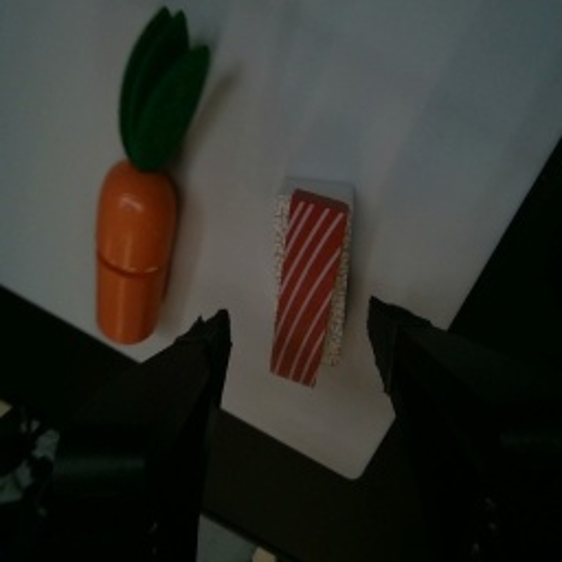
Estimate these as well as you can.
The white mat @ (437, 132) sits 17.0 cm from the camera.
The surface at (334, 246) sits 17.2 cm from the camera.
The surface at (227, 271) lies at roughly 22.3 cm from the camera.
